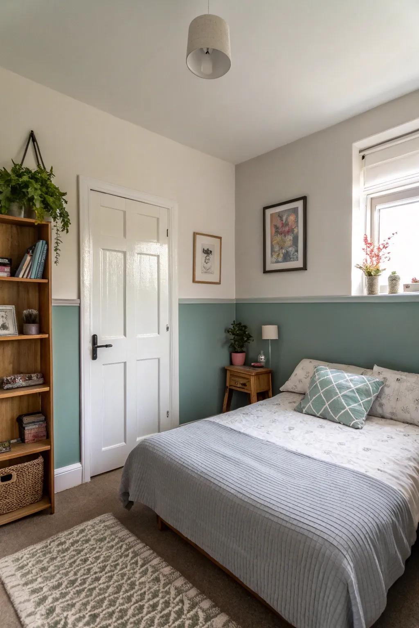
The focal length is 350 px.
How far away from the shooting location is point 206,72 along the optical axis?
160cm

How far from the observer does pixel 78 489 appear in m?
2.49

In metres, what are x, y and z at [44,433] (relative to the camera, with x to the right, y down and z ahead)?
(-1.08, 0.78, 2.27)

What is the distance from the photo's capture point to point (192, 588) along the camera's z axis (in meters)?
1.58

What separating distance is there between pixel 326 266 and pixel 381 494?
1938 mm

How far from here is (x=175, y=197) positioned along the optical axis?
125 inches

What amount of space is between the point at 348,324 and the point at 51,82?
2.78m

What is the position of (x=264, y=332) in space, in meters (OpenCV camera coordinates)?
(0.52, 0.17, 3.27)

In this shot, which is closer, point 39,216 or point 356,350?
point 39,216

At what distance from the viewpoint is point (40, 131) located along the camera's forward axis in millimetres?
2375

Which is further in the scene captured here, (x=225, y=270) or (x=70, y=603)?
(x=225, y=270)

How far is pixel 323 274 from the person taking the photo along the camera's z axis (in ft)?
9.82

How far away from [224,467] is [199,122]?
2570mm

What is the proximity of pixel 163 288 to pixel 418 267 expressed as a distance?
2.05m

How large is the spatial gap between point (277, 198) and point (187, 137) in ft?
3.27

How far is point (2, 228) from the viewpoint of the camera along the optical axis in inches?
86.2

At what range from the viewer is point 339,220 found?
9.43ft

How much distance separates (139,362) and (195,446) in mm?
1209

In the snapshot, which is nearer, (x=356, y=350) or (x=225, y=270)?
(x=356, y=350)

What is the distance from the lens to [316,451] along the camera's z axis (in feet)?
5.93

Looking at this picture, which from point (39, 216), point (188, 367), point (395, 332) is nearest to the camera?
point (39, 216)

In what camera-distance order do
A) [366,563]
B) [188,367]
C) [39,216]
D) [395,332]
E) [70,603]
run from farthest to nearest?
[188,367] > [395,332] > [39,216] > [70,603] > [366,563]

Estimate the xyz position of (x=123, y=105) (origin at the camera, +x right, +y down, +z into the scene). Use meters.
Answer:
(-0.64, -1.55, 2.58)
